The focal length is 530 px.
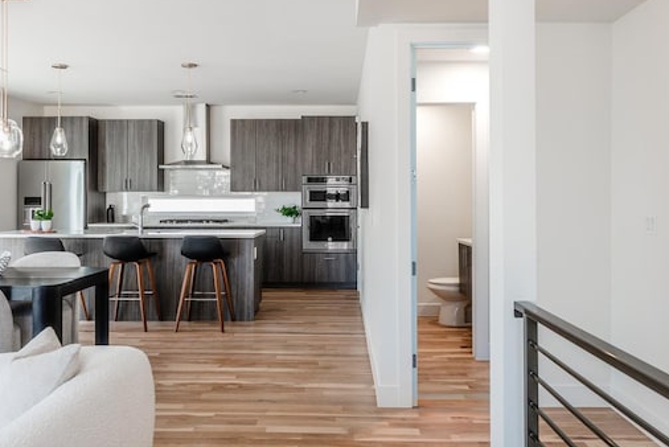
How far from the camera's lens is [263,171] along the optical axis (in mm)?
7691

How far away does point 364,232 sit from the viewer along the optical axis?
557 centimetres

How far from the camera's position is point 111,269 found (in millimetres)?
5341

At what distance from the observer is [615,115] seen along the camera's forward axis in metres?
3.31

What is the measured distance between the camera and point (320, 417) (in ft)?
10.4

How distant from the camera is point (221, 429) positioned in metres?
3.00

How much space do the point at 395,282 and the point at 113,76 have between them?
430 centimetres

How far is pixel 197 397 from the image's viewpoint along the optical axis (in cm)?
346

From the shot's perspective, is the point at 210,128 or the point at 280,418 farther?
the point at 210,128

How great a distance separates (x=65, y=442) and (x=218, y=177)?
22.4ft

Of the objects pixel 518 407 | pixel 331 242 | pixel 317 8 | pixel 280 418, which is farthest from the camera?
pixel 331 242

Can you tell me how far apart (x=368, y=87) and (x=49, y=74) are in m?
3.72

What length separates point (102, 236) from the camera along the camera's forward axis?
5416 mm

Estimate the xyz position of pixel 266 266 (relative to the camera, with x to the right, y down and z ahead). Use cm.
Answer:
(-97, 61, 756)

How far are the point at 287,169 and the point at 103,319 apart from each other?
14.5ft

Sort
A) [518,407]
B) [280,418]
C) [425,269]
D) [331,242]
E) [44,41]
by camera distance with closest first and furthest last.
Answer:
[518,407], [280,418], [44,41], [425,269], [331,242]

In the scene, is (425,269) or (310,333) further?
(425,269)

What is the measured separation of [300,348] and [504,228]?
3.08 metres

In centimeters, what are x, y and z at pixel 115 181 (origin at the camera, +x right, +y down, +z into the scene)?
(-315, -60, 756)

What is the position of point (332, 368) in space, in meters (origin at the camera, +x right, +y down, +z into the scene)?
(-0.02, 1.10, 4.07)

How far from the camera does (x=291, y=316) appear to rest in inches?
230

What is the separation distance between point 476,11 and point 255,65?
2.92 metres

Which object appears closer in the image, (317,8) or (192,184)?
(317,8)
